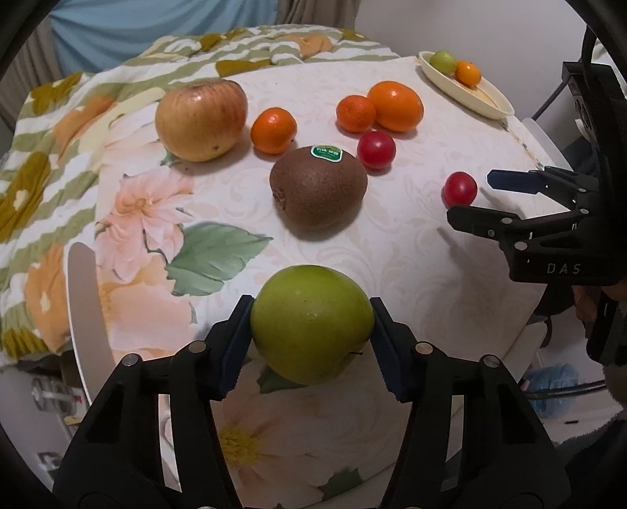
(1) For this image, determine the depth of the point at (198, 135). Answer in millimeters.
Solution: Roughly 135 millimeters from the viewpoint.
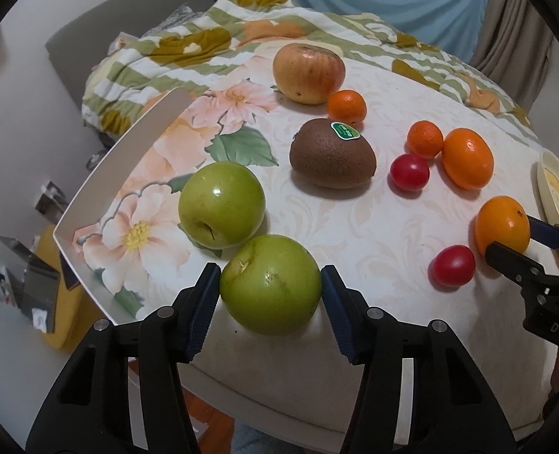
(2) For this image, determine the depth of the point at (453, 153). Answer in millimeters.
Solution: Roughly 146 millimeters from the viewpoint.
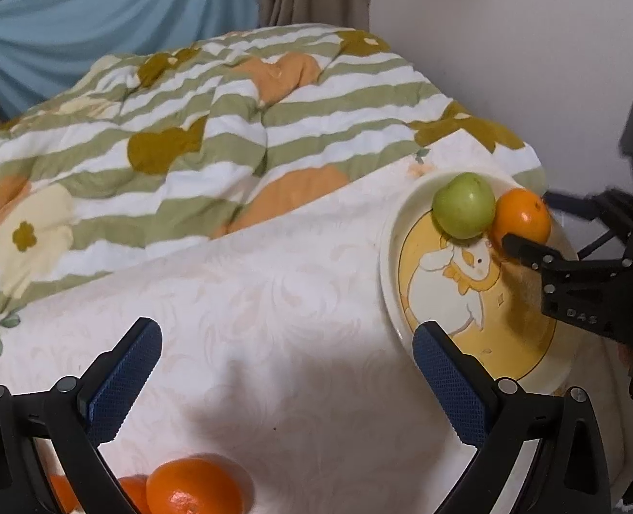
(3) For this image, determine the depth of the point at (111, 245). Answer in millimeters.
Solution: Roughly 409 millimeters from the viewpoint.
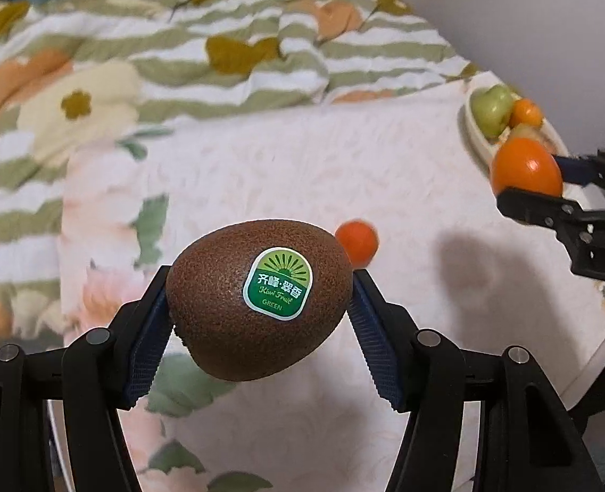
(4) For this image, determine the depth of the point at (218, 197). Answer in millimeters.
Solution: Roughly 277 millimeters from the viewpoint.
